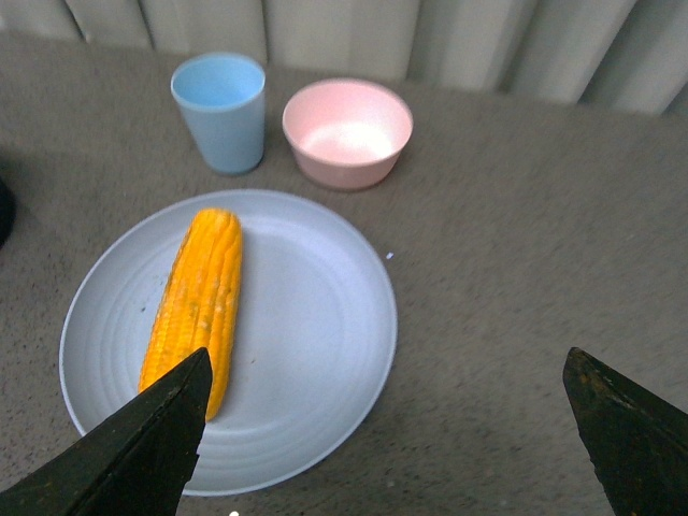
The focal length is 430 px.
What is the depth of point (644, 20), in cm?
46.0
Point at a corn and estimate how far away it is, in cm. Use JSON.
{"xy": [197, 312], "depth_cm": 27.0}
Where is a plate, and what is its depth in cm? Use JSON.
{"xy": [316, 317], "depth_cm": 32.2}
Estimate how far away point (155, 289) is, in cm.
32.9
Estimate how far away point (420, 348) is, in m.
0.32
